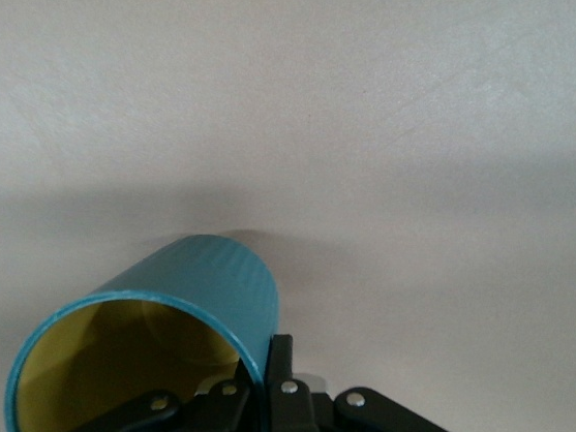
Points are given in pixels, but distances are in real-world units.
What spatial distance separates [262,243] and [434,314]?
11.0 centimetres

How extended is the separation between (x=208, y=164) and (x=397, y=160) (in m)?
0.105

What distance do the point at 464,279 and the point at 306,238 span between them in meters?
0.095

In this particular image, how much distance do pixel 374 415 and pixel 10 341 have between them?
0.785 ft

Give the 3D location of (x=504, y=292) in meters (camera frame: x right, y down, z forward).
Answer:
(0.126, 0.045, 0.231)

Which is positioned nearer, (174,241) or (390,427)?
(390,427)

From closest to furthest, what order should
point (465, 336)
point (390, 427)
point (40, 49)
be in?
1. point (390, 427)
2. point (40, 49)
3. point (465, 336)

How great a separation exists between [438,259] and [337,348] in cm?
8.0

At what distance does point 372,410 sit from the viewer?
0.342 ft

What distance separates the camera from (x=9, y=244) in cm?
23.4

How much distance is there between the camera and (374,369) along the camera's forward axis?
0.242m

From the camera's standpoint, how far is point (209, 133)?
0.721 feet

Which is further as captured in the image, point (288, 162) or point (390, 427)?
point (288, 162)

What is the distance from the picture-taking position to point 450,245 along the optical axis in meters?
0.228

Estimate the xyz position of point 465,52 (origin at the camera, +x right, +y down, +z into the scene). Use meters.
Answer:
(0.095, -0.088, 0.210)

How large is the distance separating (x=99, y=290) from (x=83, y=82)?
14.1cm

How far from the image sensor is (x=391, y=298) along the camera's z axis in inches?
9.23

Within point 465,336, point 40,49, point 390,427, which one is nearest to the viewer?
point 390,427

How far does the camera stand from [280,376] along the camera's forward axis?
0.127 meters

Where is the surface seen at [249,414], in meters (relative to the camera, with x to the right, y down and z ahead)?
(-0.011, 0.060, 0.120)

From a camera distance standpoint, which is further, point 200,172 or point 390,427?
point 200,172

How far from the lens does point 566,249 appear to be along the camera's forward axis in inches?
8.85

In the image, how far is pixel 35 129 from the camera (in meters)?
0.222
